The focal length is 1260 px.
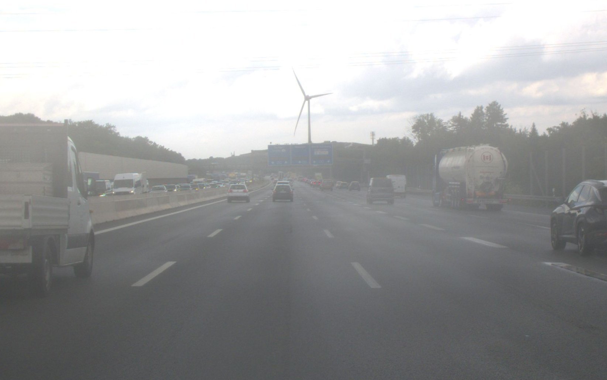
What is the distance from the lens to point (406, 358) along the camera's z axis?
1125 centimetres

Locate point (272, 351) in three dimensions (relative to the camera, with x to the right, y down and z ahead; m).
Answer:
(-0.28, 1.46, 11.51)

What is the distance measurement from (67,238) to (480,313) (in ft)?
18.9

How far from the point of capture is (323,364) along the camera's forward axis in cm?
1085

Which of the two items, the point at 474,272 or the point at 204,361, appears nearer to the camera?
the point at 204,361

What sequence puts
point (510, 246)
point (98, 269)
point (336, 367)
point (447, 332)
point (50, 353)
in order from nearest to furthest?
1. point (336, 367)
2. point (50, 353)
3. point (447, 332)
4. point (98, 269)
5. point (510, 246)

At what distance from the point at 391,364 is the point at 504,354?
1.31 meters

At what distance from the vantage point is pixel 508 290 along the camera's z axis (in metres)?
18.5

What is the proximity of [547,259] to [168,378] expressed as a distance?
57.4 feet

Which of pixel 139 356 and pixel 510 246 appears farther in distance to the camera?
pixel 510 246

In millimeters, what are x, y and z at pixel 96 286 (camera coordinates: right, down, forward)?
(-3122, 1446, 19040)

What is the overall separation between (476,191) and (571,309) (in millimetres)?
58542

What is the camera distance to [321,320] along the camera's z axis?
47.3 ft

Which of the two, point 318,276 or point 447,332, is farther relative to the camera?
point 318,276

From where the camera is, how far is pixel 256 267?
77.6ft

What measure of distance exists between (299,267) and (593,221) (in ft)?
19.6

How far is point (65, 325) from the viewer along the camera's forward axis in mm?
13806

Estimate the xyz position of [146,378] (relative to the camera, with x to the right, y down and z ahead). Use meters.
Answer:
(-1.24, 1.49, 10.04)

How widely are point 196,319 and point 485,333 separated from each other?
335cm

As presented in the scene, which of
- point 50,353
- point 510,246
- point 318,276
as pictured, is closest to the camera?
point 50,353

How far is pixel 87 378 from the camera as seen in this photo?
1009 cm

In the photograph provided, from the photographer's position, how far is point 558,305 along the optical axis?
53.9 feet

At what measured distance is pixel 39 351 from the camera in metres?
11.4
